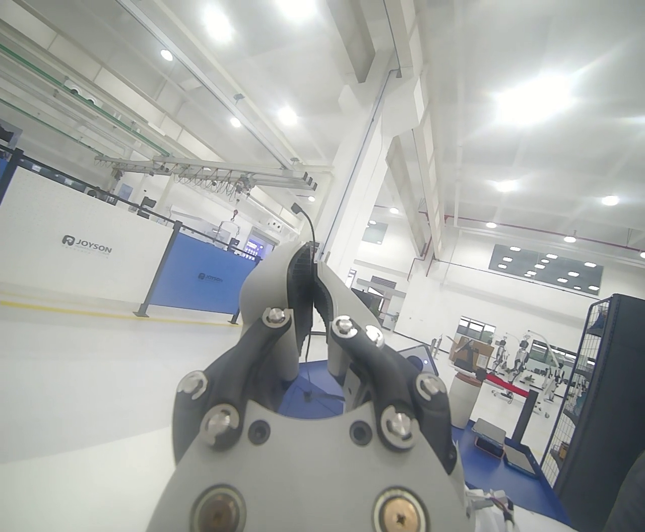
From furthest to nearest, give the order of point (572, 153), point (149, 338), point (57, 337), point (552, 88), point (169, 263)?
point (572, 153) → point (552, 88) → point (169, 263) → point (149, 338) → point (57, 337)

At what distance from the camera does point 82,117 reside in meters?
4.05

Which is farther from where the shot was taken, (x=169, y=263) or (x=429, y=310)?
(x=429, y=310)

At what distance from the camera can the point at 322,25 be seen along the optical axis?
140.18 inches

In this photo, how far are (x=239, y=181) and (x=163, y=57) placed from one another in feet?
7.88

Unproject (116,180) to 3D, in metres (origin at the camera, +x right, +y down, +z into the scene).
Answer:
(-3.939, -1.689, 4.614)

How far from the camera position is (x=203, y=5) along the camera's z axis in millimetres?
3053

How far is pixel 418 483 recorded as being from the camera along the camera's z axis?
0.05 metres

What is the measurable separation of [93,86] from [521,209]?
970.1 cm

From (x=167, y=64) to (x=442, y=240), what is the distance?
8.21 meters

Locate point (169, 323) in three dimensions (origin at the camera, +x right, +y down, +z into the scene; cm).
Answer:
(-174.3, 70.2, 286.9)

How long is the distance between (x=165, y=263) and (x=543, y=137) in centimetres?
676.4

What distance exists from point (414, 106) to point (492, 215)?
13.676 feet

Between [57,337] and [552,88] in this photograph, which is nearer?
[57,337]

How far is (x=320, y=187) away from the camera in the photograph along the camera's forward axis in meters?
4.92

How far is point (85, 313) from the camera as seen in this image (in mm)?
2248

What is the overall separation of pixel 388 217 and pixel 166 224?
626.4 centimetres

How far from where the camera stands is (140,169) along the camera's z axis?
4666 millimetres

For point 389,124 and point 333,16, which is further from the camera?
point 389,124

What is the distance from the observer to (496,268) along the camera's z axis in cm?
682.1

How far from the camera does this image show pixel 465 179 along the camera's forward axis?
6.04m

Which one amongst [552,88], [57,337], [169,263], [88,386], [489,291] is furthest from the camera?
[489,291]

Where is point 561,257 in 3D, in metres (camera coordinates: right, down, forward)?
(6.813, -0.220, 6.194)
